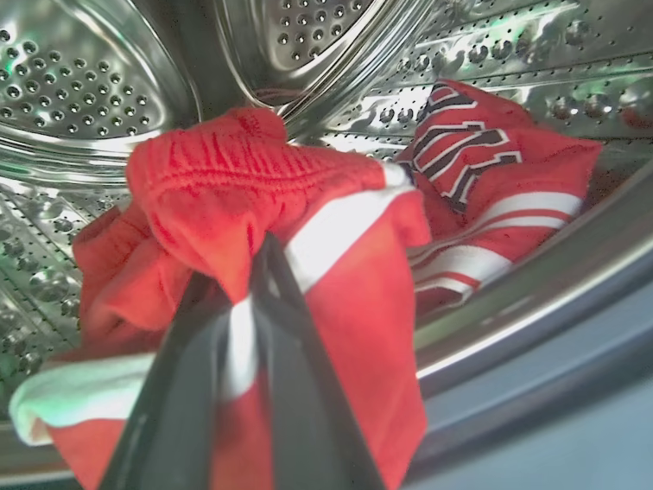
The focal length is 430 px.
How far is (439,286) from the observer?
0.772 ft

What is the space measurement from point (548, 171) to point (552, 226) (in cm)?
3.2

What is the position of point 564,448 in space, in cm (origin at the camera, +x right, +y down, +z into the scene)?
(8.0, 6.9, 16.2)

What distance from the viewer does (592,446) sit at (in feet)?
0.52

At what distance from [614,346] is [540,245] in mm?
61

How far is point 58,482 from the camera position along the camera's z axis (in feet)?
0.48

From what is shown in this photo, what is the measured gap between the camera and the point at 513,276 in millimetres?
211

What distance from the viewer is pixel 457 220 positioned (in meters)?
0.26

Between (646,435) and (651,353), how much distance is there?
1.04 inches

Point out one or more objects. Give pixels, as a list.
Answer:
- red clothes [496, 171]

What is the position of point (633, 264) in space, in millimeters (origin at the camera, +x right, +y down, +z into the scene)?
(110, 7, 172)

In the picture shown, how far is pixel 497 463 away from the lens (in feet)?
0.55

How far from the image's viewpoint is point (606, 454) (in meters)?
0.15

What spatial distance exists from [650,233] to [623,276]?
0.02 meters

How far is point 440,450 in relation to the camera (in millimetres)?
177
